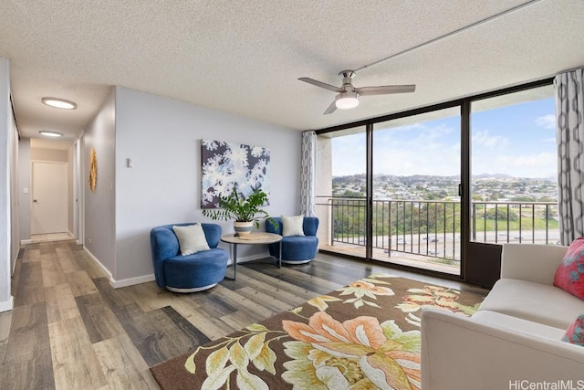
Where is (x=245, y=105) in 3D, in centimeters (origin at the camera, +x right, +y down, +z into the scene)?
(-69, -131, 387)

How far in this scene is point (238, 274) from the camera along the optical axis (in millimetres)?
3711

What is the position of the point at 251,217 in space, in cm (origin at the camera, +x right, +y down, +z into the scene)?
(-64, 36, 413)

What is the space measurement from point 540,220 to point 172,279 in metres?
4.86

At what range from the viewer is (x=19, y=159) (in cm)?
584

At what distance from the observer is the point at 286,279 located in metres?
3.51

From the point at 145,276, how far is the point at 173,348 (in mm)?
1769

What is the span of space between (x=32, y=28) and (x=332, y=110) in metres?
2.72

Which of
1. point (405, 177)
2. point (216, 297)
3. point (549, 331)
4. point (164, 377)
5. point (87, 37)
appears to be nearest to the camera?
point (549, 331)

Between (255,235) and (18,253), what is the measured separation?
14.8 ft

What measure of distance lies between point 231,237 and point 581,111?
4.10 meters

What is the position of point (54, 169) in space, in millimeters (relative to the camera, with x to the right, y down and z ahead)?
(-6464, -695, 7152)

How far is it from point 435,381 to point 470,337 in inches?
8.6

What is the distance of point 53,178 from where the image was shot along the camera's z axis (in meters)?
7.13

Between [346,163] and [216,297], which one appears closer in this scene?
[216,297]

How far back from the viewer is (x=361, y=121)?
15.2ft

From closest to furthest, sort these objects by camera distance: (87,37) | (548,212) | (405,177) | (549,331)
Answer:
(549,331)
(87,37)
(548,212)
(405,177)

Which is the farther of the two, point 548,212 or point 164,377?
point 548,212

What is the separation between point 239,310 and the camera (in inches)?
101

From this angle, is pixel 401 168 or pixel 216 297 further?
pixel 401 168

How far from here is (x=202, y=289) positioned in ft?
9.98

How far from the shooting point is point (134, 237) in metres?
3.30

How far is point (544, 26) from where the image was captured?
198cm
